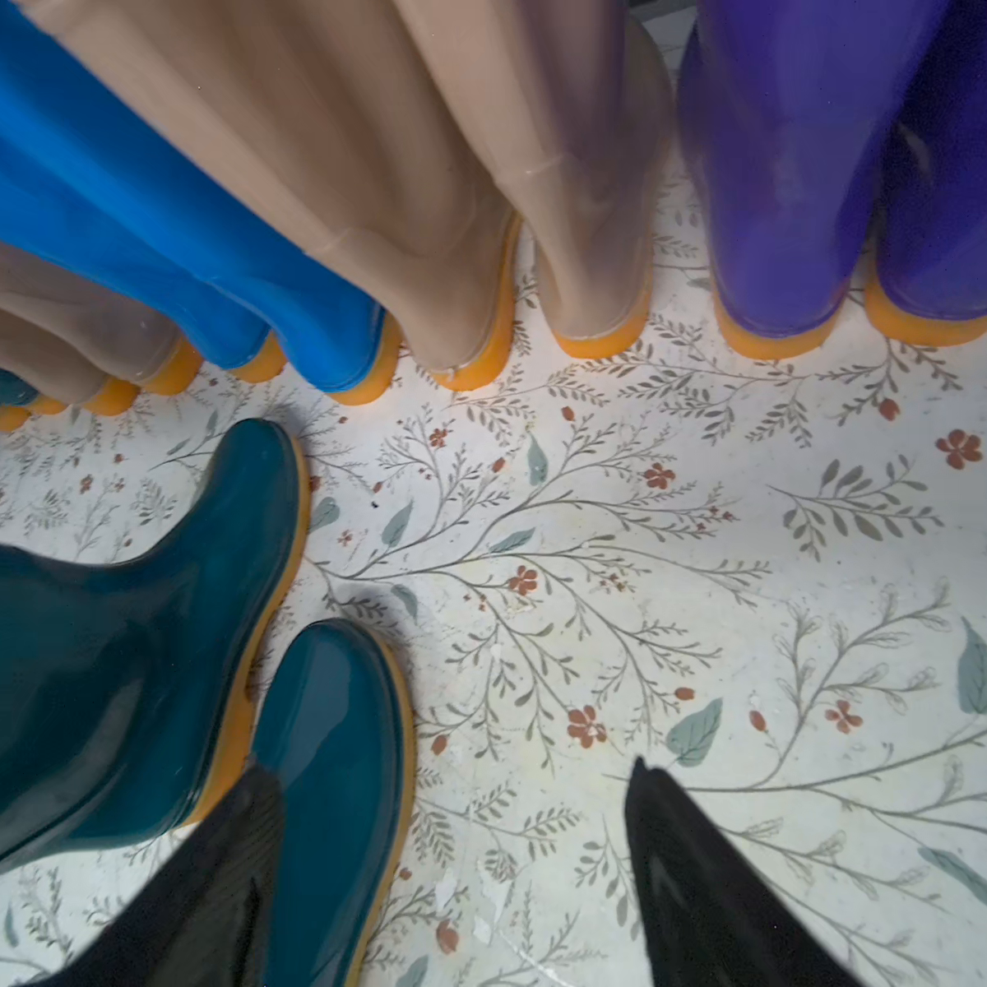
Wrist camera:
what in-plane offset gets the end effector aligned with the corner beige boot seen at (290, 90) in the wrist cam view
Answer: 0.060 meters to the left / 0.116 meters up.
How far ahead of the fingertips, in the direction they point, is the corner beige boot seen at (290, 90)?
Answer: ~0.163 meters.
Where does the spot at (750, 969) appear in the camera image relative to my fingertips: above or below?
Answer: Below.
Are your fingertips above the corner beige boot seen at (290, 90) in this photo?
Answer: No.
